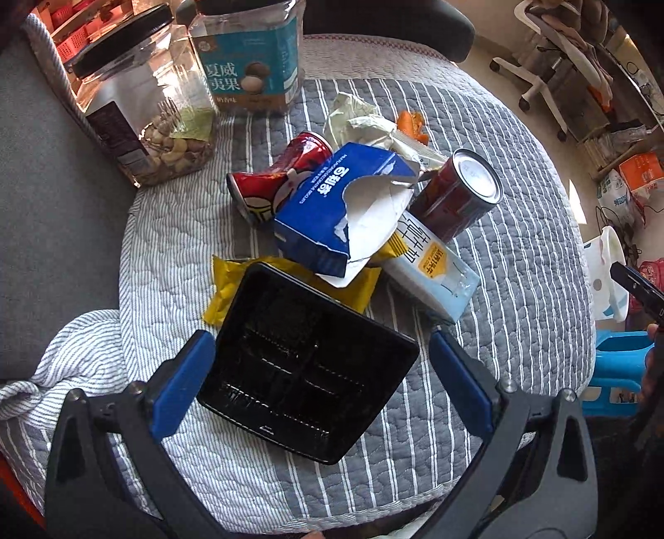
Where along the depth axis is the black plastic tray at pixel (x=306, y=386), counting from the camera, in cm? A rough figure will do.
Depth: 16 cm.
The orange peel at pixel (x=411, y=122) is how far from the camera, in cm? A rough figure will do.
Approximately 25 cm.
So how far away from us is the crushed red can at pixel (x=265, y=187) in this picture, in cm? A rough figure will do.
I'd estimate 17 cm.
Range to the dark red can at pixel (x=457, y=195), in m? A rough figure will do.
Estimated at 0.16 m.
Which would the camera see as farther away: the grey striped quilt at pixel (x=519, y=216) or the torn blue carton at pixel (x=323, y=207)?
Probably the grey striped quilt.
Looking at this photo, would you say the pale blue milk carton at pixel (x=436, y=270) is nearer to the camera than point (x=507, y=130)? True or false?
true
